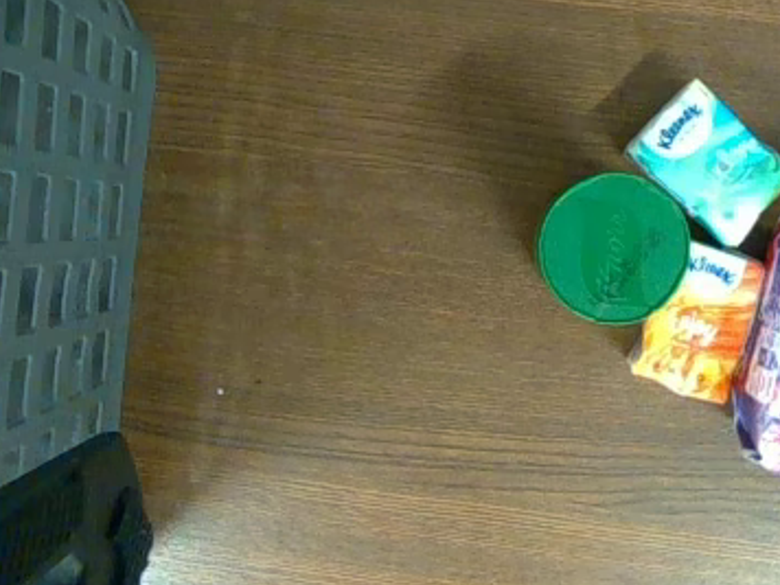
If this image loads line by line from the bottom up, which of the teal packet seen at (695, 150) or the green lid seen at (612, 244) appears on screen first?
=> The green lid
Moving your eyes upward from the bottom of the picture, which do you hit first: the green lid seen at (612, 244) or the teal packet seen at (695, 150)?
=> The green lid
